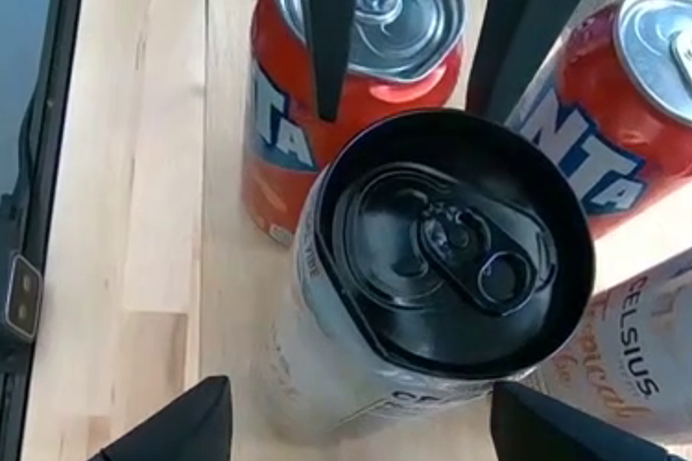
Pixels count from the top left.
What lateral offset separates the dark-topped can at <434, 299> from the gripper's fingertips?
Answer: 0.9 cm to the right
Please estimate how far the red can at <652, 96> lies ahead of the gripper tips along its pointing axis.
(A) 6.4 cm
(B) 9.0 cm
(C) 4.5 cm
(D) 12.6 cm
Answer: (B)
Please report the left/right offset of the red can at <652, 96> from the gripper.
(A) 8.7 cm to the left
(B) 8.7 cm to the right
Answer: (B)
In this wrist-cam shot, should you move up or down to point straight at the red can at <652, 96>?
(A) down
(B) up
Answer: (B)
Vertically, in the gripper's view, how far is the dark-topped can at <434, 299> from the jaws' center line?
Answer: 1.8 cm up
